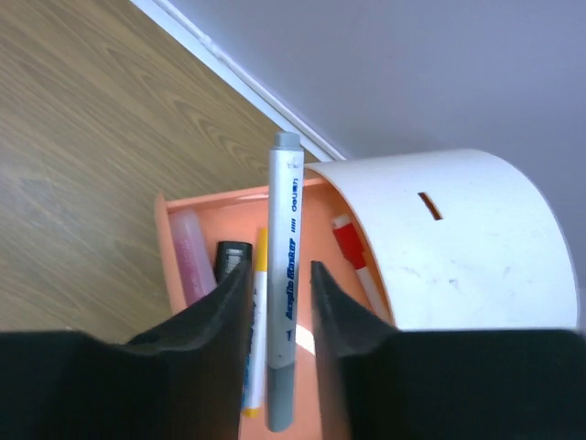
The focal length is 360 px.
How far from the tips of my gripper is the grey cap seen at (279,378)?
4 centimeters
